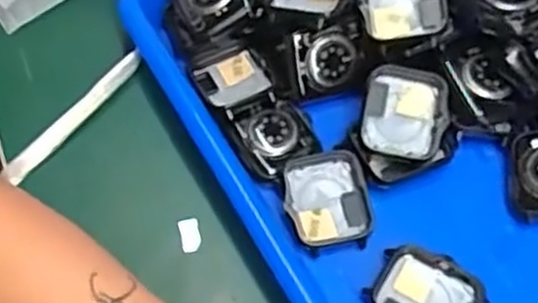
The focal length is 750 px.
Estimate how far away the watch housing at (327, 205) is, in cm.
34.6
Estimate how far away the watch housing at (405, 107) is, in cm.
35.2
